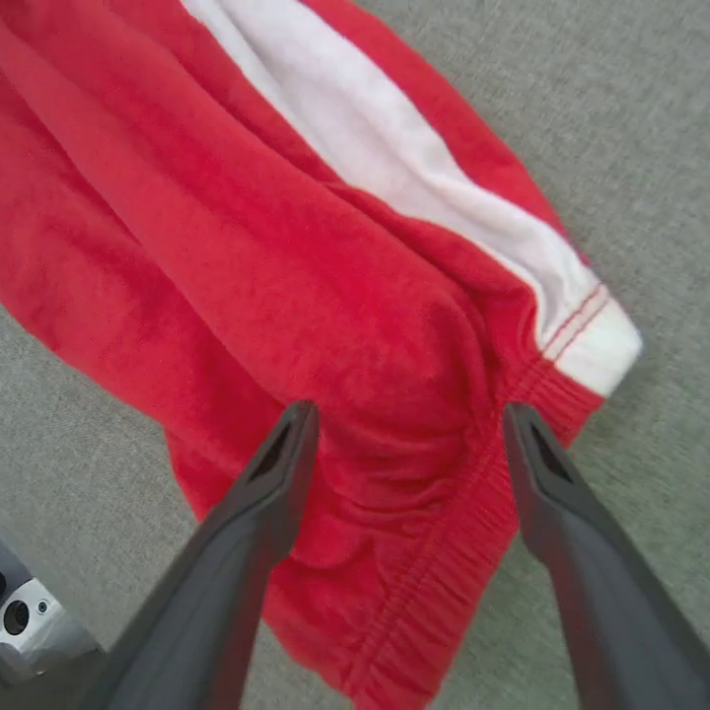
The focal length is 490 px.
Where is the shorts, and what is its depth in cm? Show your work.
Pixel: (258, 257)
Edges: (94, 381), (448, 83)
Span in the image = √((448 − 94)² + (381 − 83)²) = 463 px
Physical span ≈ 12.9 cm
Depth = focal length × physical span / span in the image = 490 × 12.9 / 463 = 13.7 cm
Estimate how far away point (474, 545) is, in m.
0.119
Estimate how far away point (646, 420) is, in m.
0.128
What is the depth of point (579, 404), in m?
0.112
